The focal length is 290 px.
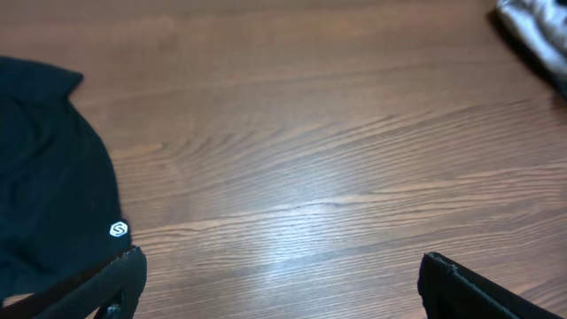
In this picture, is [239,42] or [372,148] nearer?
[372,148]

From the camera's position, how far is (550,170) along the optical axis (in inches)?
18.28

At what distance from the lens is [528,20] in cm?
51.7

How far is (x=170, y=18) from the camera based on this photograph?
0.50 meters

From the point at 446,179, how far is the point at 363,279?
0.671 ft

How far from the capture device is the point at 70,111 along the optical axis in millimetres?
414

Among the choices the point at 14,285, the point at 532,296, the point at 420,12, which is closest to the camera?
the point at 14,285

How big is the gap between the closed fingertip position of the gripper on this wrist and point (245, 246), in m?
0.30

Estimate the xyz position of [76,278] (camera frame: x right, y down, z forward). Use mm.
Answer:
(-50, 29, 69)

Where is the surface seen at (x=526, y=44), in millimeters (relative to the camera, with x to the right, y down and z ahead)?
(449, -214, 527)

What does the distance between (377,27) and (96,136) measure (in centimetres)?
51.5

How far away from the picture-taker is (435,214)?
0.42 metres

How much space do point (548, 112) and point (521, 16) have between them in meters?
0.18

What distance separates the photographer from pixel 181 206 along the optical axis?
0.39 metres

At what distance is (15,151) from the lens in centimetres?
38.5

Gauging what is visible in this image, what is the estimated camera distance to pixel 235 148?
0.43 m

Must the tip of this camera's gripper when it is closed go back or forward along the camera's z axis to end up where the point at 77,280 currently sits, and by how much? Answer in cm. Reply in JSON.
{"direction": "back", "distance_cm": 2.7}

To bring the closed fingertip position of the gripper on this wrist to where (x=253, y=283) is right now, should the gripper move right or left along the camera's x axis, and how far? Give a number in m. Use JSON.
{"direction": "left", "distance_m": 0.038}

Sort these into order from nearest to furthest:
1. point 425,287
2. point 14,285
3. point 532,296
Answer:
point 425,287 < point 14,285 < point 532,296

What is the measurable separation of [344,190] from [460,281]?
0.35m

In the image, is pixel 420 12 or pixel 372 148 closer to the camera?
pixel 372 148

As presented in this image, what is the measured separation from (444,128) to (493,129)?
0.09 m

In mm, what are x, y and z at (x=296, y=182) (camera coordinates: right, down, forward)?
(17, 31, 416)

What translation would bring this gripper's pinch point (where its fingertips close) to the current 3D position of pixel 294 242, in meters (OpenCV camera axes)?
(0.015, 0.076, 0.290)

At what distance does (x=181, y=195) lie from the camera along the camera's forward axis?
39.4cm

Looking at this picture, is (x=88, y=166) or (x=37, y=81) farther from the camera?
(x=37, y=81)

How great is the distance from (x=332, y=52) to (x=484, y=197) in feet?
1.11
